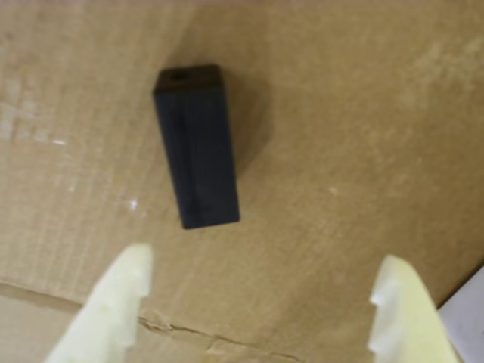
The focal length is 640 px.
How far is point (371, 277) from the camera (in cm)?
19.4
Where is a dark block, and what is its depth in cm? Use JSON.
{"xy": [189, 94], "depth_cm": 12.8}
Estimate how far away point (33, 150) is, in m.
0.16
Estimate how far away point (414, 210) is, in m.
0.18
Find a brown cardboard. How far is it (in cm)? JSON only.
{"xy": [355, 100], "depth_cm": 15.7}
